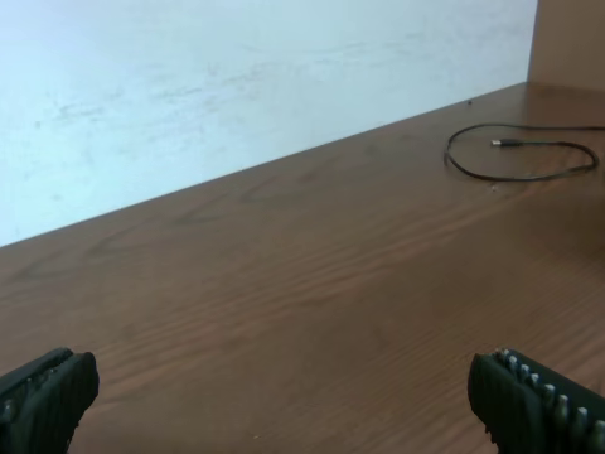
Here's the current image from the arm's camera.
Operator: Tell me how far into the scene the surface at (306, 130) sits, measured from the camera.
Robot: Somewhere near 69.5 cm.
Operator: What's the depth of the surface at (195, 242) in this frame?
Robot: Looks like 48.3 cm.
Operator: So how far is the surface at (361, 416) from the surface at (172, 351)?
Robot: Close to 16.3 cm.
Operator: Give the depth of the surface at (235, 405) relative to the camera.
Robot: It's roughly 28.9 cm from the lens.
